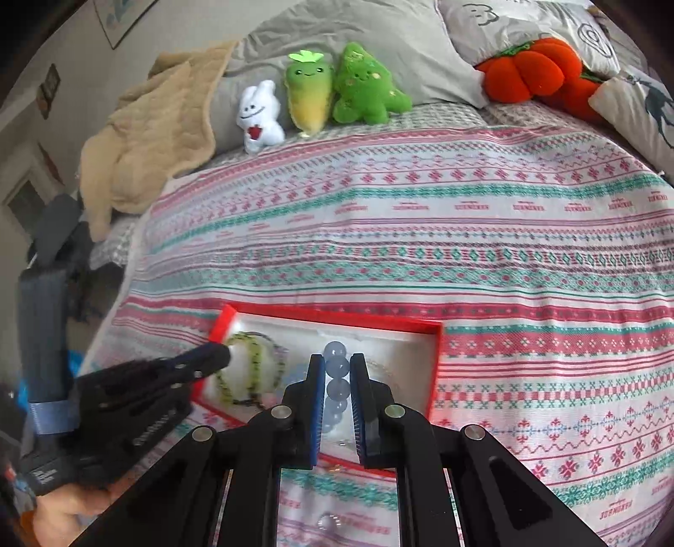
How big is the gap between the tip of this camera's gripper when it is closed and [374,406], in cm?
4.8

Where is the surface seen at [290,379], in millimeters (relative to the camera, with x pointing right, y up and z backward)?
(-33, -58, -173)

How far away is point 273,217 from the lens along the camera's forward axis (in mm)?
349

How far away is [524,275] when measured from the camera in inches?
7.46

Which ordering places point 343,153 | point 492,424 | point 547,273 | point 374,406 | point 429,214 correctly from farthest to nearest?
1. point 343,153
2. point 429,214
3. point 547,273
4. point 492,424
5. point 374,406

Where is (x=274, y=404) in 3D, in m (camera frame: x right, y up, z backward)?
(-0.044, -0.075, -0.164)

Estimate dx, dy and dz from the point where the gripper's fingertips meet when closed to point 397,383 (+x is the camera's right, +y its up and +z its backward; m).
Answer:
(0.036, -0.018, -0.021)

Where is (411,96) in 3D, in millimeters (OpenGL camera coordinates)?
(171, 462, -452)

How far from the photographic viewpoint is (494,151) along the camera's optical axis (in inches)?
10.11

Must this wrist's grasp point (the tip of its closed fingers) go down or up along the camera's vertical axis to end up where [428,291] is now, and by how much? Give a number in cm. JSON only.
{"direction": "up", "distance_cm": 4.0}

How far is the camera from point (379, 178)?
30.0 centimetres

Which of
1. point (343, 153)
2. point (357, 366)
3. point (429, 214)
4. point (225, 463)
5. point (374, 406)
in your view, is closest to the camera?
point (225, 463)

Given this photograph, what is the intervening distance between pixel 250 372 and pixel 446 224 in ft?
0.78

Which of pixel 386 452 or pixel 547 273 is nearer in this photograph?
pixel 386 452

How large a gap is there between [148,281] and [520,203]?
587 millimetres

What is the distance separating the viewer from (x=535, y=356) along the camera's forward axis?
148mm

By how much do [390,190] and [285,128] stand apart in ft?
1.30

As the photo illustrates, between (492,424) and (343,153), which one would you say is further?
(343,153)

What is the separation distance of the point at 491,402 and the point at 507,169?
26.7 centimetres

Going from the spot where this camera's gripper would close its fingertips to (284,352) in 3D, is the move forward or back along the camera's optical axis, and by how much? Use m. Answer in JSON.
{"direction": "forward", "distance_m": 0.060}

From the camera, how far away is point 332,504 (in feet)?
0.47

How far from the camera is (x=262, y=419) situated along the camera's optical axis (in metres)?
0.07

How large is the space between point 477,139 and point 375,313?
0.28 metres

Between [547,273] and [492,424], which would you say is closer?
[492,424]

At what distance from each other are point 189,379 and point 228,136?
2.290 feet

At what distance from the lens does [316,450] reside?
0.07m

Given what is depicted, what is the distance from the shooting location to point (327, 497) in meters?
0.15
